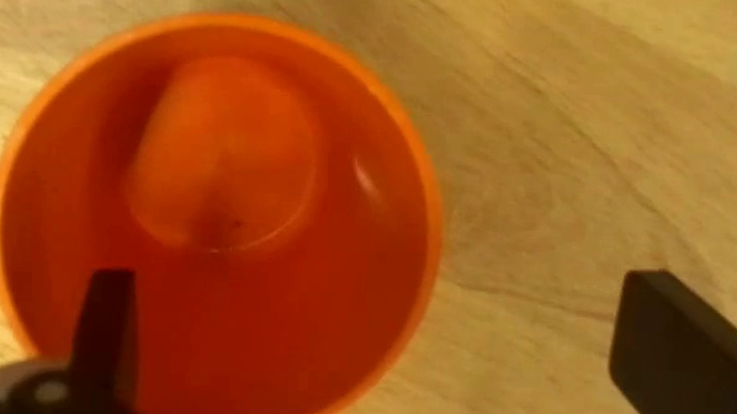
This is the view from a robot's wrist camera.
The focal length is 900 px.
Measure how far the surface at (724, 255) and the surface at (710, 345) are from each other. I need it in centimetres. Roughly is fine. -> 12
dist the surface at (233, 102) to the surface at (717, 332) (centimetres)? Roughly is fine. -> 12
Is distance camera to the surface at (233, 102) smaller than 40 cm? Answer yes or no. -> Yes
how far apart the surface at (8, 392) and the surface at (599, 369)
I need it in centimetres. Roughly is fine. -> 19
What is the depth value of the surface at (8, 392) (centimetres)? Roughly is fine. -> 11
